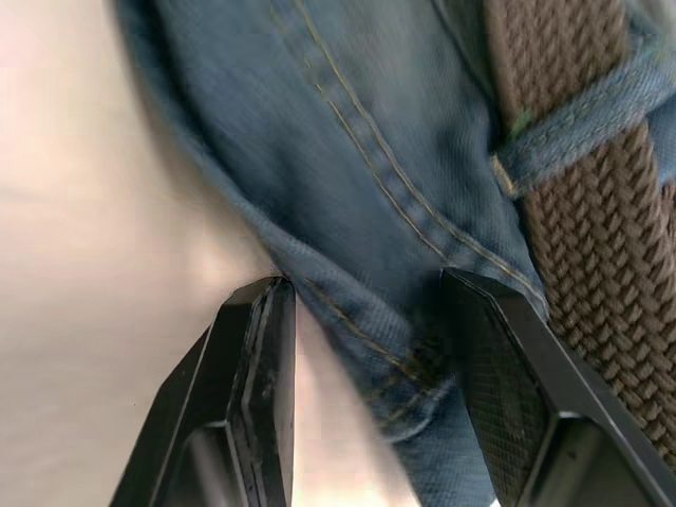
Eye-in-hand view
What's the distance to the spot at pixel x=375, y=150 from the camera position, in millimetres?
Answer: about 104 millimetres
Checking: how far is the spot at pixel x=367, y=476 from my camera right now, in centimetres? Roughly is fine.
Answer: about 10 centimetres
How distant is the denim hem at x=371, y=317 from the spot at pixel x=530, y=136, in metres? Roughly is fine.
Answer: about 0.07 metres
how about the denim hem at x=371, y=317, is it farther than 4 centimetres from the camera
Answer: yes
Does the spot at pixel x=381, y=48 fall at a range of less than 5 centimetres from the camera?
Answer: no
